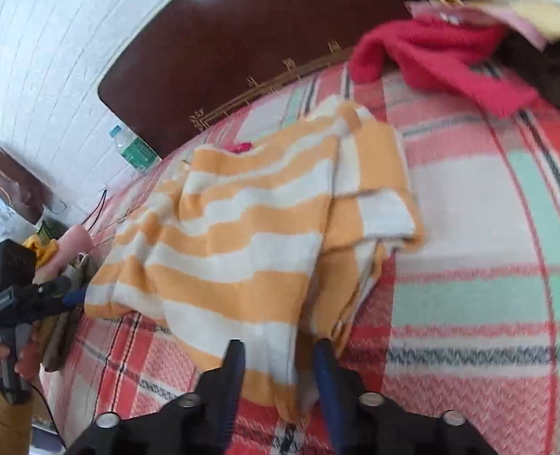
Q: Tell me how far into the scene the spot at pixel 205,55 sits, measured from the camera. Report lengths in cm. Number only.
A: 40.1
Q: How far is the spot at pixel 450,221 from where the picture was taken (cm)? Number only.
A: 13.1
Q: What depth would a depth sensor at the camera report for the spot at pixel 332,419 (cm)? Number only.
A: 7.0
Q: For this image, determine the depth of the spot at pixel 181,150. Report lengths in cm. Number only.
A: 51.2
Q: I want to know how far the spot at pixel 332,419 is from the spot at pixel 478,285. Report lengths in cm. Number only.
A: 9.1
